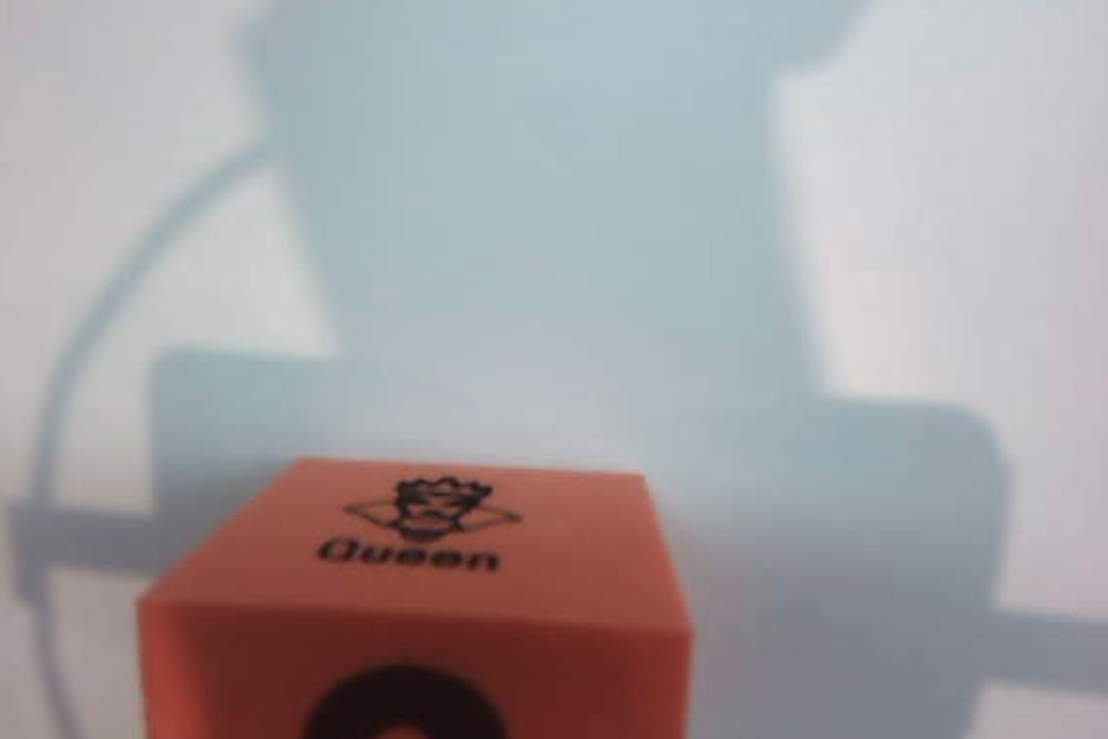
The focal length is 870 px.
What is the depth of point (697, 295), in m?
0.121
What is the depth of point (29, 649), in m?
0.153
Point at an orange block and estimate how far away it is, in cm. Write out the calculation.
Location: (425, 659)
Edge pixels: (142, 655), (687, 655)
Size in the image = 687 - 142 = 545 px
Actual size ≈ 4.8 cm
Distance from the camera = focal length × actual size / size in the image = 870 × 4.8 / 545 = 7.7 cm
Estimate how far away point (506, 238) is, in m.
0.125
